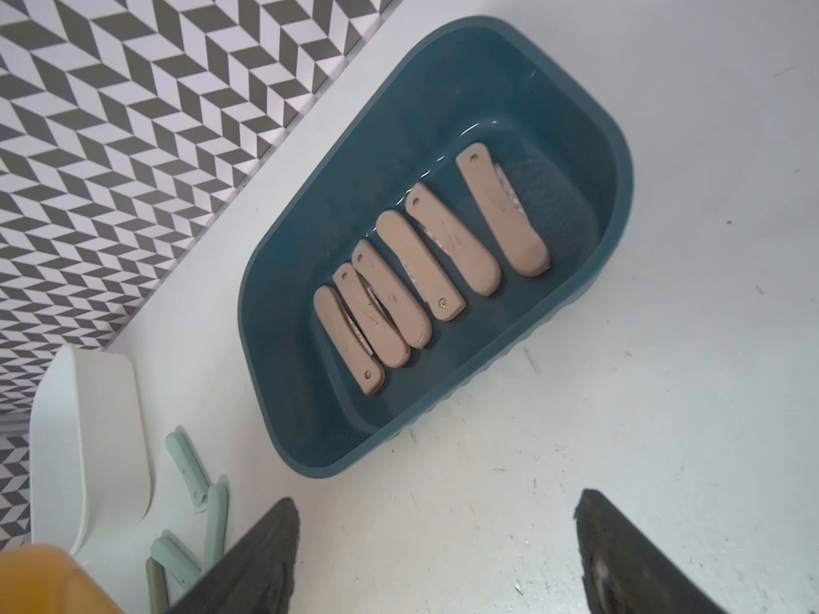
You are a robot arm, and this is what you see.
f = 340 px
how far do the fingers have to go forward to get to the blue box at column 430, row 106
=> 21 cm
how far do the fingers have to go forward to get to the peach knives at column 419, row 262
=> 17 cm
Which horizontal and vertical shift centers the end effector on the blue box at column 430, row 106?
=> 1 cm to the right / 10 cm up
